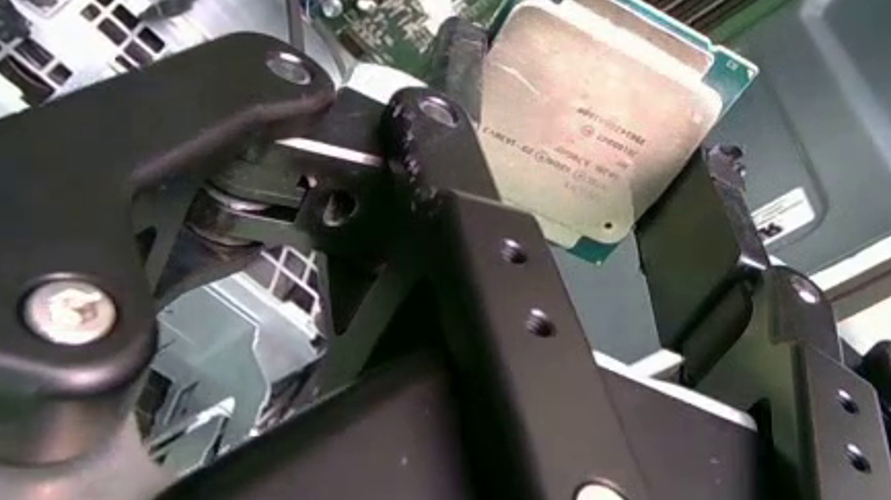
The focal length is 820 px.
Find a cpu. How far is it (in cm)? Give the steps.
Pixel: (591, 143)
Opposite edges: (483, 55), (682, 169)
Size in pixels = √((682 − 483)² + (169 − 55)²) = 229 px
True size ≈ 4.2 cm
Distance = focal length × true size ÷ size in pixels = 820 × 4.2 ÷ 229 = 15.0 cm
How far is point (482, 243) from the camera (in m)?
0.086
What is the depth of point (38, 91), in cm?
27.9
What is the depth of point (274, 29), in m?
0.354
